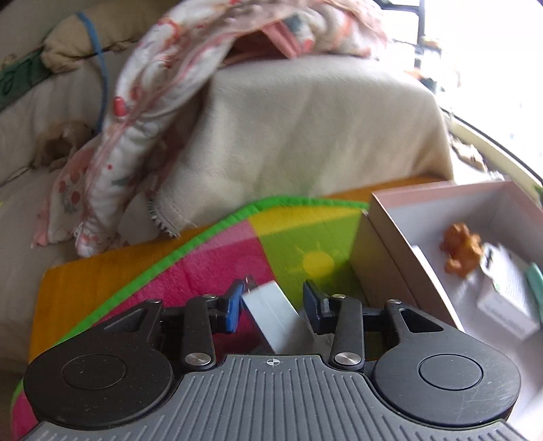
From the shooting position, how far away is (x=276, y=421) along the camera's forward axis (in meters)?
0.041

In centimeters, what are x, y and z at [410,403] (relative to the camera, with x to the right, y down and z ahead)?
(3.2, 4.2, 4.1)

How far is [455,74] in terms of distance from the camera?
1.330 meters

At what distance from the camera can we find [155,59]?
21.1cm

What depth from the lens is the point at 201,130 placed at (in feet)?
0.587

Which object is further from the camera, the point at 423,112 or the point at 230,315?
the point at 423,112

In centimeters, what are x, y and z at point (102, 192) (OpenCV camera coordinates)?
(-17.9, -3.3, 22.4)

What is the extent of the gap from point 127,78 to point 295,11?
18.4 centimetres

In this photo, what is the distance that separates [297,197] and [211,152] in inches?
4.19

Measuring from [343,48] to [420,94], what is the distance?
0.339ft

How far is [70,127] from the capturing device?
450 mm

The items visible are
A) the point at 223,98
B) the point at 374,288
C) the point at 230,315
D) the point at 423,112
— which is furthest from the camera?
the point at 423,112

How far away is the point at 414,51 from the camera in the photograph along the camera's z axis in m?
1.649

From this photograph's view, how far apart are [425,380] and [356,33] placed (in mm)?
322

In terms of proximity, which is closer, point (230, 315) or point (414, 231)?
point (230, 315)

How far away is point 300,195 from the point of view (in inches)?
10.23

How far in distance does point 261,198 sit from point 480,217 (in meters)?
0.227

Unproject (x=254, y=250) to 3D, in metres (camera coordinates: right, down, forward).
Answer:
(-0.014, 0.021, 0.205)

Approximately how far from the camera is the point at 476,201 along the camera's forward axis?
17.9 cm

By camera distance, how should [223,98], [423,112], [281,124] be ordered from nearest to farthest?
[223,98], [281,124], [423,112]

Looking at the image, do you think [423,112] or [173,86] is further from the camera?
[423,112]

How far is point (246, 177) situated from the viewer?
224mm
